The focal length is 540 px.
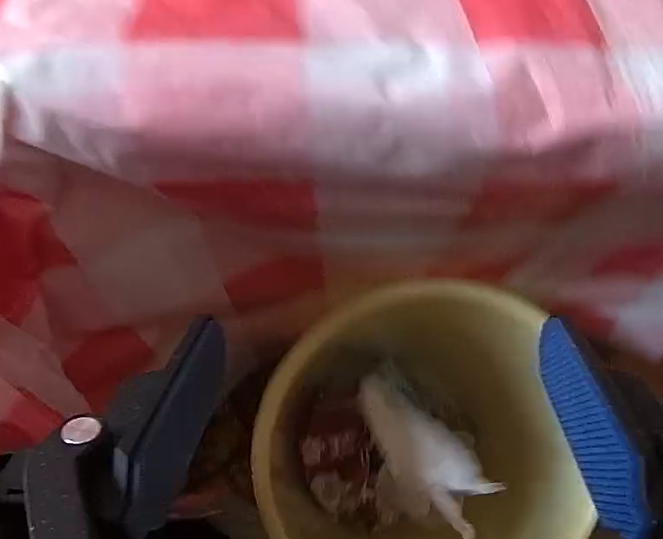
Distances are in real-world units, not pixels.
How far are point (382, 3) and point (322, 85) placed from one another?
3.9cm

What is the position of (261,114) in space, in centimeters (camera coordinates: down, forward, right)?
(-4.6, 15.6, -2.2)

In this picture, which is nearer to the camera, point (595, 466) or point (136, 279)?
point (595, 466)

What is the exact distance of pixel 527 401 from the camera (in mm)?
402

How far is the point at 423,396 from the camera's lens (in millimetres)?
494

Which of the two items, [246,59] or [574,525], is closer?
[246,59]

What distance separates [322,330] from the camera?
300mm

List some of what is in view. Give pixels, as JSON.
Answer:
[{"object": "yellow bin", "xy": [427, 455]}]

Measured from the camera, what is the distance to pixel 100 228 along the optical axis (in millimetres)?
216

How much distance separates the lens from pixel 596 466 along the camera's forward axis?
83mm

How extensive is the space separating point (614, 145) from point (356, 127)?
0.095 metres

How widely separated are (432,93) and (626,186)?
10.2cm

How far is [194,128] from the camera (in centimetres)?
15.8

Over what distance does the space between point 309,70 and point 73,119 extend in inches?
3.09

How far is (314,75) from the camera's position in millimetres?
151

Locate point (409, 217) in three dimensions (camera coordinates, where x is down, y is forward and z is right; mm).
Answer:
(-23, 233, 34)

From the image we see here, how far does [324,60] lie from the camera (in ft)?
0.493

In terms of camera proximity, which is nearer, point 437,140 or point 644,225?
point 437,140
